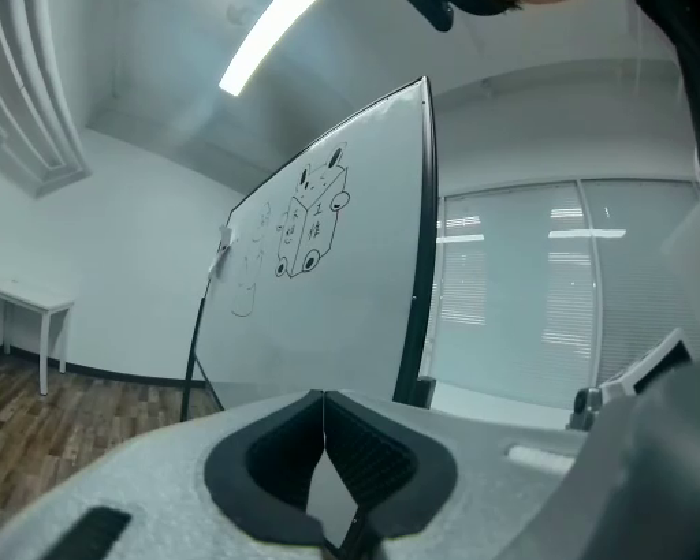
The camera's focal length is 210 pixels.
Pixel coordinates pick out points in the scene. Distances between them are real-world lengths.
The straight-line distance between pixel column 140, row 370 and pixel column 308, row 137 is 3.6 m.
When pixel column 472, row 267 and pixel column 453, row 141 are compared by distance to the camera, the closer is pixel column 472, row 267.
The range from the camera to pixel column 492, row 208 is 1.5 m.
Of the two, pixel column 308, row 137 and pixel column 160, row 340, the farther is pixel column 308, row 137.
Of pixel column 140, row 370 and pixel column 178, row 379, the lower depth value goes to pixel column 140, row 370.
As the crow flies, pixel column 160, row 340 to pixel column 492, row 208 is 3.5 m.
